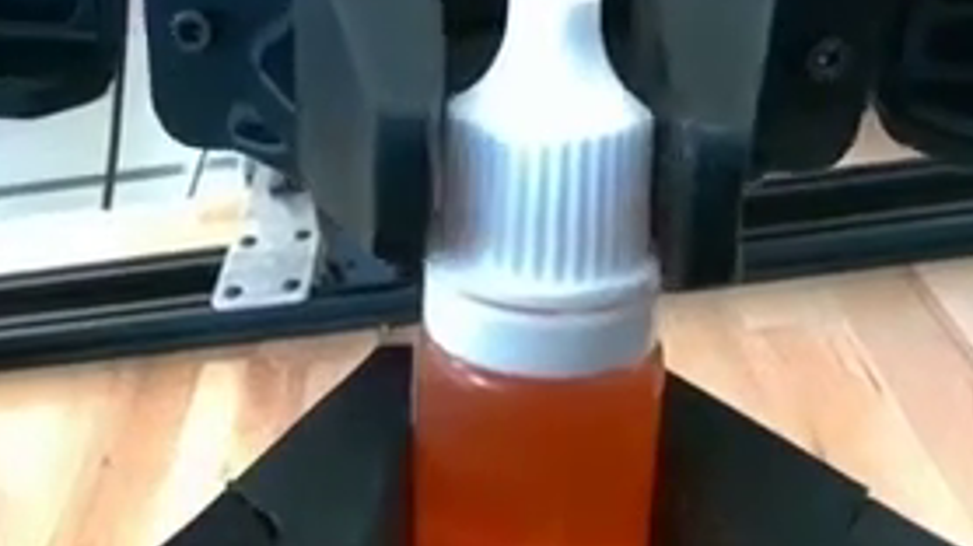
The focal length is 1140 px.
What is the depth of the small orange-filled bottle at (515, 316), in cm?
8.0
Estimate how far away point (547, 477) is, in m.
0.078
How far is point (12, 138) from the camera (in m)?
3.275
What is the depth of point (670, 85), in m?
0.079
